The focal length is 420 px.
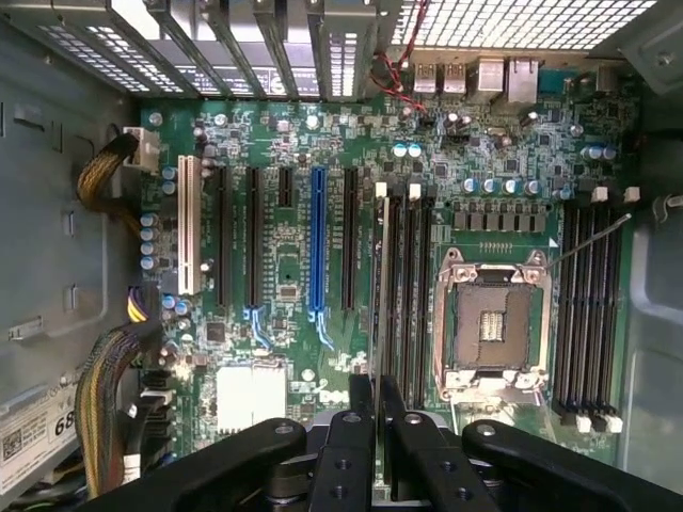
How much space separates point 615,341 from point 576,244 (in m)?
0.071

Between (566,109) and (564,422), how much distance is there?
0.671ft

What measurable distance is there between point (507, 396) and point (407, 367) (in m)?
0.069

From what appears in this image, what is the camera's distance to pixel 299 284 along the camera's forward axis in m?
0.275

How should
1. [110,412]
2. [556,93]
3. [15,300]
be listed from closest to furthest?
[15,300] → [110,412] → [556,93]

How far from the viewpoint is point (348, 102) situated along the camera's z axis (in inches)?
10.52

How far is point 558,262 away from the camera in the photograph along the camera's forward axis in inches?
10.83

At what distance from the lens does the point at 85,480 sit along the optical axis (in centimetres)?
22.1

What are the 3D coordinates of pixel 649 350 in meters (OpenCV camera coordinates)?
(0.193, 0.056, 0.260)

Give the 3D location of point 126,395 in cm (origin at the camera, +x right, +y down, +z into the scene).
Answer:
(-13.9, 8.7, 27.0)

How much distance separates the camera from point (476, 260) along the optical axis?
10.76 inches

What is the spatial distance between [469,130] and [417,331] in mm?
134

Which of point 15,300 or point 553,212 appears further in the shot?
point 553,212

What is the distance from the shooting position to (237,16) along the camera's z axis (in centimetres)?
16.6

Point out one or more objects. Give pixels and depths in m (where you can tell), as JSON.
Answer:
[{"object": "bare CPU socket", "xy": [491, 319], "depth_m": 0.276}, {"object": "ram", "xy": [379, 289]}]

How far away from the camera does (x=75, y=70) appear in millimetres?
212

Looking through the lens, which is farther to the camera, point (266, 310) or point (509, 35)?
point (266, 310)

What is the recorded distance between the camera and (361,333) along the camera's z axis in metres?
0.277
